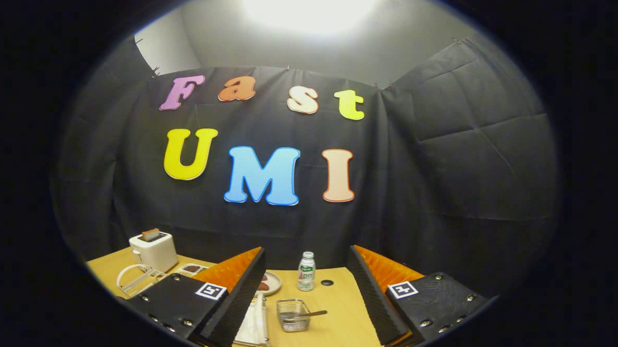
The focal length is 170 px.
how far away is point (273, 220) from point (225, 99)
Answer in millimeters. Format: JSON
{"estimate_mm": 822}
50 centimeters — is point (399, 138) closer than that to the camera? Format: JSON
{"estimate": false}
